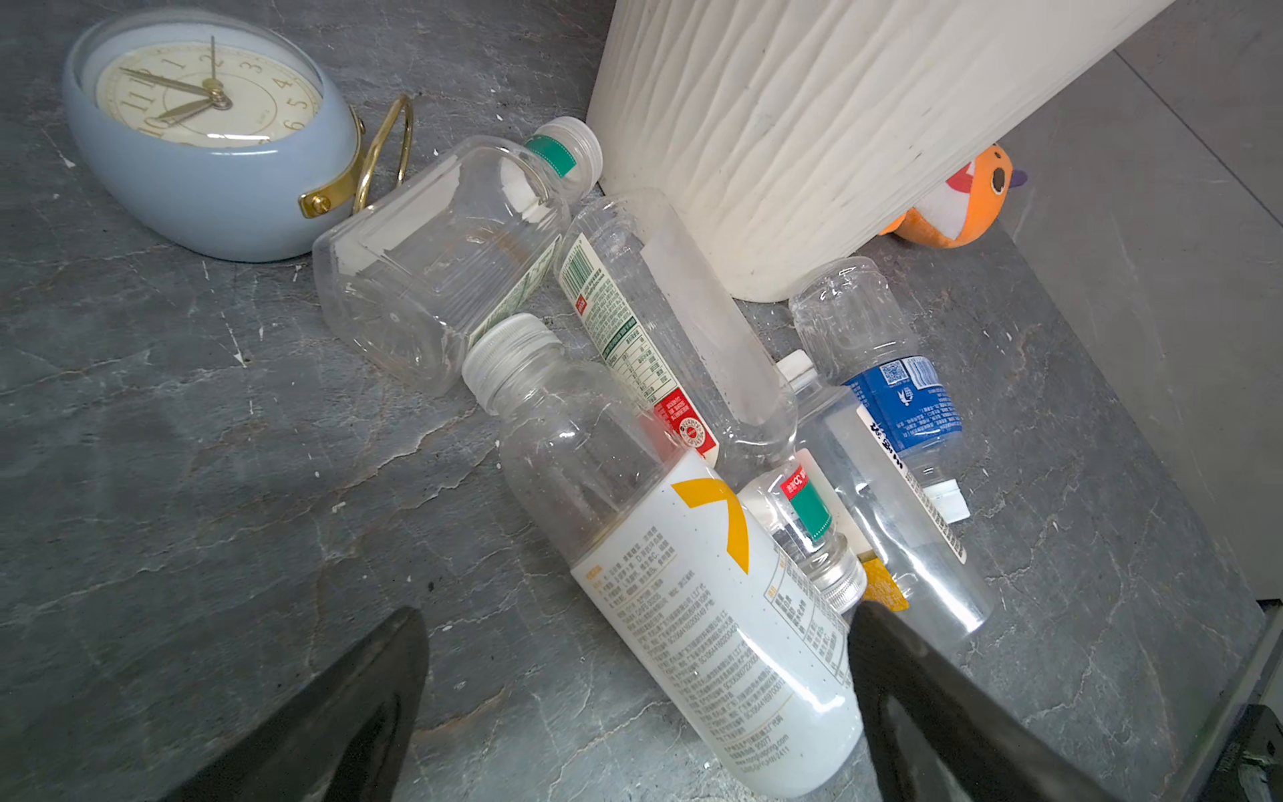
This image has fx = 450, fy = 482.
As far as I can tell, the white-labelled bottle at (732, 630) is 14.5 centimetres from the camera.
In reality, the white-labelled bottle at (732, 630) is 6.2 centimetres wide.
